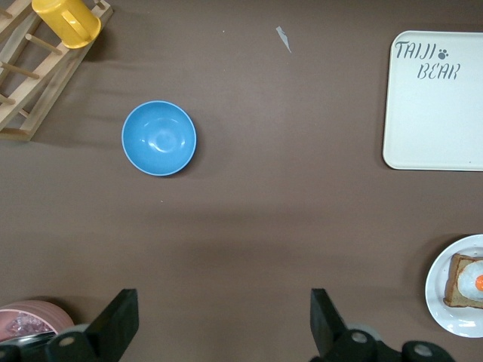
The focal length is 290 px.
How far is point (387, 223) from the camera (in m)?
0.60
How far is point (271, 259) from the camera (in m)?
0.61
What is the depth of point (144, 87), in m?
0.56
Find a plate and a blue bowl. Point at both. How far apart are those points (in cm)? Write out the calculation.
Plate: pixel (433, 131), depth: about 58.0 cm
Blue bowl: pixel (158, 130), depth: about 56.0 cm
Difference across the image: about 54.3 cm
Depth difference = 58.0 - 56.0 = 2.0 cm
Total distance = sqrt(difference across the image^2 + depth difference^2) = sqrt(54.3^2 + 2.0^2) = 54.3 cm
